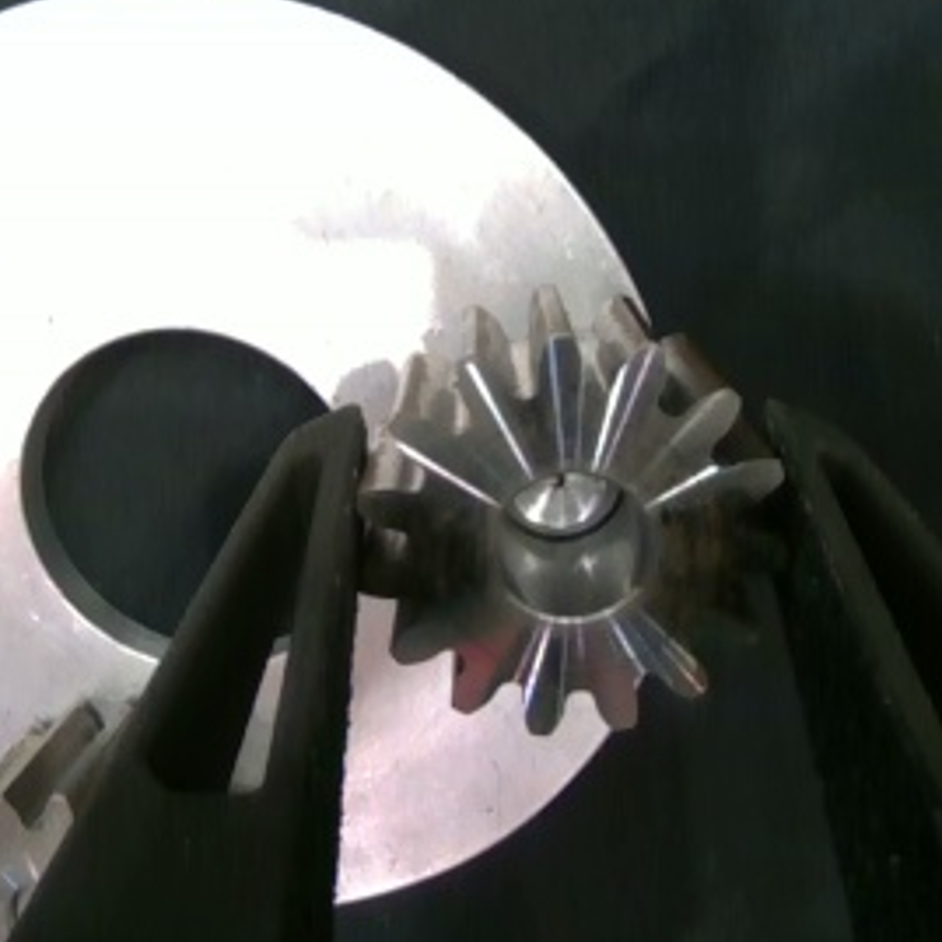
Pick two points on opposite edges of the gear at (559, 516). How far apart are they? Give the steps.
Real size ≈ 4.2 cm
Edge pixels: (496, 695), (633, 309)
Size in the image = √((633 - 496)² + (695 - 309)²) = 410 px
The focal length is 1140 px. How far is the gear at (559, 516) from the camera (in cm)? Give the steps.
Depth = focal length · real size / size in the image = 1140 · 4.2 / 410 = 11.7 cm
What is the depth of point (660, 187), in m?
0.149
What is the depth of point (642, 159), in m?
0.148
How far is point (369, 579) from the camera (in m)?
0.113
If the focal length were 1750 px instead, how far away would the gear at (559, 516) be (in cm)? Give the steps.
Depth = focal length · real size / size in the image = 1750 · 4.2 / 410 = 17.9 cm
